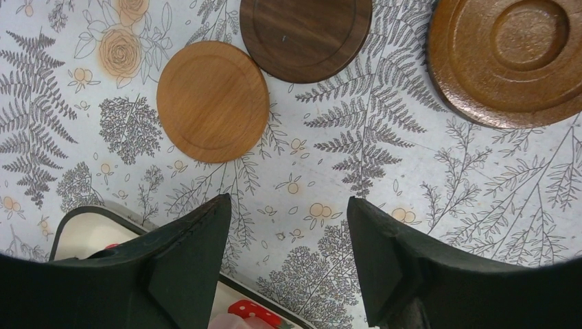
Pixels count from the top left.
| lateral correction for the brown wooden coaster @ (213, 94) | 6 centimeters to the left |
| TCP approach distance the brown wooden coaster @ (213, 94) | 10 centimeters |
